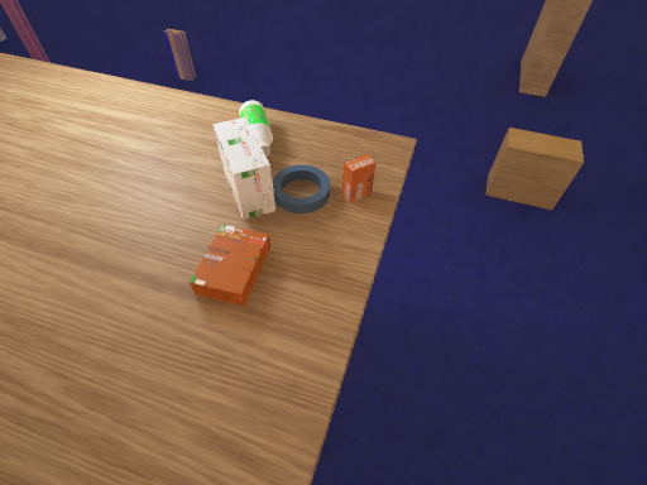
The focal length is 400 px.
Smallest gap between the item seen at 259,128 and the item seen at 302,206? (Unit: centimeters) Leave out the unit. 5.8
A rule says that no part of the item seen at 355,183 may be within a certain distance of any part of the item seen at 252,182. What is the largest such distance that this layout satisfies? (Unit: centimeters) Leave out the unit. 13.2
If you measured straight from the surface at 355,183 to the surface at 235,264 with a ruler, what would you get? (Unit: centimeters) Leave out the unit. 26.0
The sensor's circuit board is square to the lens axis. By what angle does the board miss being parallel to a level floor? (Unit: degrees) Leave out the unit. 39
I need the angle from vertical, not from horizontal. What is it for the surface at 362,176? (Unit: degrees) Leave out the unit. 1
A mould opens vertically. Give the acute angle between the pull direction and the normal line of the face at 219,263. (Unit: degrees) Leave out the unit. 0
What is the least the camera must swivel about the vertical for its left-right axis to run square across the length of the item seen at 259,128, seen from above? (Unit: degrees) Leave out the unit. 16
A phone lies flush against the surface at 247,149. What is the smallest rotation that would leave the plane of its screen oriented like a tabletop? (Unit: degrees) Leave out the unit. 0
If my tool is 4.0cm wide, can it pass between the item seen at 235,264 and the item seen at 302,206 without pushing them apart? Yes.
